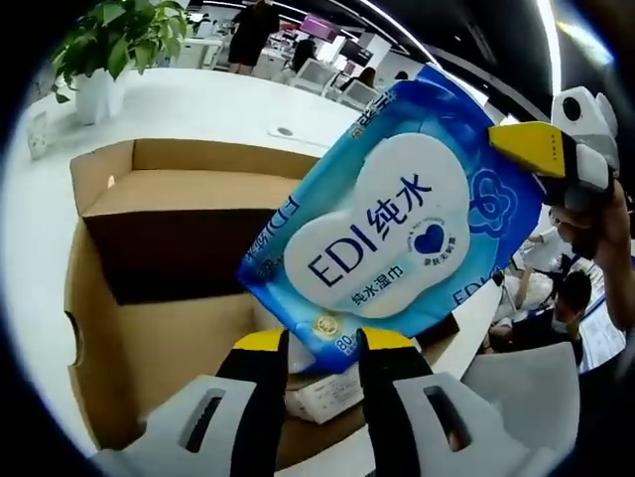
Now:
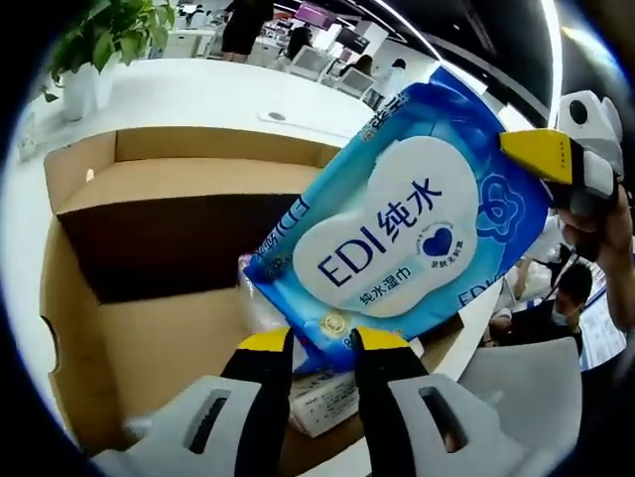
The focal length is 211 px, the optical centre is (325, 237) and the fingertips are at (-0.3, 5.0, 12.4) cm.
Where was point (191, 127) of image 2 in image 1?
[205, 142]
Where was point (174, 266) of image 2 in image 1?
[189, 272]
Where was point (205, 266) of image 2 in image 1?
[218, 273]
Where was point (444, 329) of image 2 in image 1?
[439, 331]
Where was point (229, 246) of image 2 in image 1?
[236, 255]
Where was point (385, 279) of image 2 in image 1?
[377, 278]
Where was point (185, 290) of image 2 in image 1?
[199, 295]
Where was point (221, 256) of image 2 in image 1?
[230, 264]
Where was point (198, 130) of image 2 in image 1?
[212, 145]
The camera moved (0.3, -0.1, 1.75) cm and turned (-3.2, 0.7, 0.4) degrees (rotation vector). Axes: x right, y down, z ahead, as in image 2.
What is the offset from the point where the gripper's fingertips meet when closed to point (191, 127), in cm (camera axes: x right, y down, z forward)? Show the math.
Match in image 1: (205, 142)
Lens distortion: too large to triangulate
Estimated depth ≈ 18.5 cm
Right of the camera ≈ -15.6 cm
Down from the camera ≈ -12.9 cm
Offset = (right, down, depth) - fingertips = (-15.6, -12.9, 18.5) - (-0.3, 5.0, 12.4) = (-15.3, -17.9, 6.1) cm
Between the fingers? no
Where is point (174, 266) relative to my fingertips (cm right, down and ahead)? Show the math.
Match in image 1: (189, 272)
Lens distortion: too large to triangulate
Estimated depth ≈ 13.7 cm
Right of the camera ≈ -12.2 cm
Down from the camera ≈ 2.4 cm
Offset = (right, down, depth) - fingertips = (-12.2, 2.4, 13.7) - (-0.3, 5.0, 12.4) = (-11.9, -2.6, 1.3) cm
Between the fingers? no
